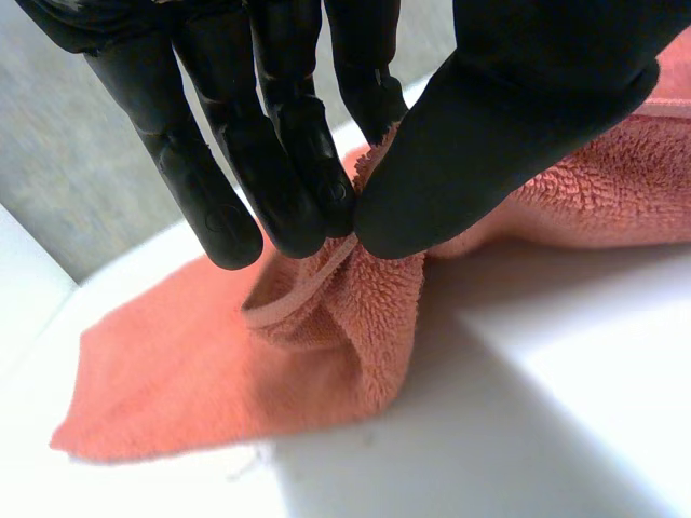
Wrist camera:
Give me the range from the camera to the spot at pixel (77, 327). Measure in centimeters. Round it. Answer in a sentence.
Seen from the camera, the spot at pixel (77, 327) lies at a depth of 47 centimeters.

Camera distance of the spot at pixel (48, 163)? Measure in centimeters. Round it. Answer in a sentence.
The spot at pixel (48, 163) has a depth from the camera of 60 centimeters.

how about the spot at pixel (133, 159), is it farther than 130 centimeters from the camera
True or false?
False.

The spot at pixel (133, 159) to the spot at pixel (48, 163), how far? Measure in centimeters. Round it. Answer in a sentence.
Measured point to point, the spot at pixel (133, 159) and the spot at pixel (48, 163) are 11 centimeters apart.

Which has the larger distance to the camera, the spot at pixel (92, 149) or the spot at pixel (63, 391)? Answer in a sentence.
Between the spot at pixel (63, 391) and the spot at pixel (92, 149), the one that lies farther from the camera is the spot at pixel (92, 149).

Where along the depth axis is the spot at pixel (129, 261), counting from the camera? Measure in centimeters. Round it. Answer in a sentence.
The distance between the lens and the spot at pixel (129, 261) is 61 centimeters.

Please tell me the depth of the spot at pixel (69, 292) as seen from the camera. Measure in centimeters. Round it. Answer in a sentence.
The depth of the spot at pixel (69, 292) is 63 centimeters.

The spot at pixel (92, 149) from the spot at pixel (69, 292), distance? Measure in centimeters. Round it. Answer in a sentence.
In the real scene, the spot at pixel (92, 149) and the spot at pixel (69, 292) are separated by 21 centimeters, point to point.

